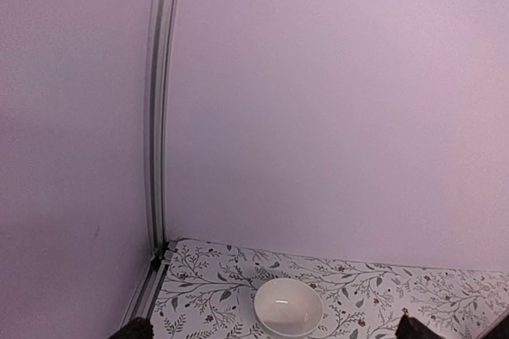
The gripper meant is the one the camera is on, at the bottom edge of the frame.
* **approach-axis distance from the fingertips to the bowl seen at [288, 306] (inches):** 11.5
* **the bowl seen at [288, 306] lateral offset from the gripper axis (inches; positive means right):** +1.0
